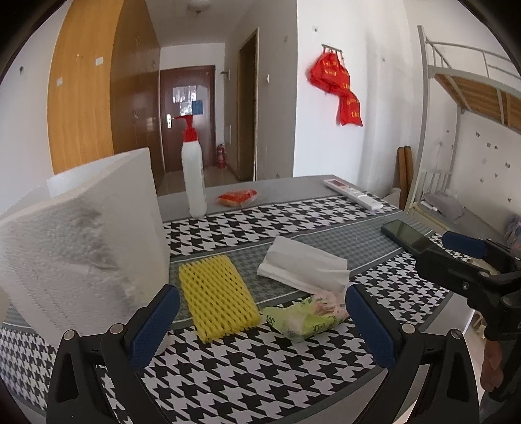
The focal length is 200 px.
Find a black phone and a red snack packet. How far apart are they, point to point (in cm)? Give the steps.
Black phone: pixel (407, 237), depth ≈ 30.2 cm
Red snack packet: pixel (237, 198), depth ≈ 41.6 cm
Gap across the image ≈ 33.1 cm
Depth gap = 41.6 - 30.2 = 11.4 cm
Straight-line distance = sqrt(gap across the image^2 + depth gap^2) = sqrt(33.1^2 + 11.4^2) = 35.0 cm
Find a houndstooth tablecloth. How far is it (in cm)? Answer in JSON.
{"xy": [267, 362], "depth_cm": 15.2}
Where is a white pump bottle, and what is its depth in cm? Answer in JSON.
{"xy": [193, 173], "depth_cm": 33.6}
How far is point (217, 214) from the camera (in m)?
0.395
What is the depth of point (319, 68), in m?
1.007
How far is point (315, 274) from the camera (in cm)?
23.2
